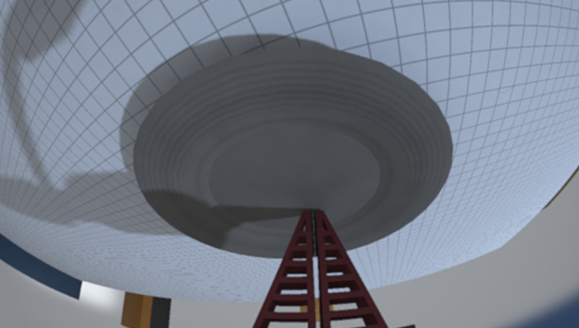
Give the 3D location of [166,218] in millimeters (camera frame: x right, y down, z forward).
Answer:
(-76, 33, 124)

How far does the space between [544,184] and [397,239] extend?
20.7 centimetres

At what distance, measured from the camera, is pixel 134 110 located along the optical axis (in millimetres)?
83

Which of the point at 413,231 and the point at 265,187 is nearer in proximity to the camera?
the point at 265,187

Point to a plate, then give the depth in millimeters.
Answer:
(292, 150), 99 millimeters

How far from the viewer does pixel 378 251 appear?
225 millimetres

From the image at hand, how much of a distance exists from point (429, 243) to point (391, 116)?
227mm

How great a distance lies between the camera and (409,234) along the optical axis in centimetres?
19.4

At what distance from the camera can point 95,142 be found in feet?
0.31

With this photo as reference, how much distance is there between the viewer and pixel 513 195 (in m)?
0.16

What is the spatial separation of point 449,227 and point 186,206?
240 mm

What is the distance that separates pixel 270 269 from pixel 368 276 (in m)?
0.17

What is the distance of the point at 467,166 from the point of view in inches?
4.61

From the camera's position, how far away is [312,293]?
96 millimetres

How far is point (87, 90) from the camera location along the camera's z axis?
70mm

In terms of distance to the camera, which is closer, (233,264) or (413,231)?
(413,231)

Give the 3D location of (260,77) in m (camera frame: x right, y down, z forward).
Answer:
(-0.009, -0.025, 0.063)
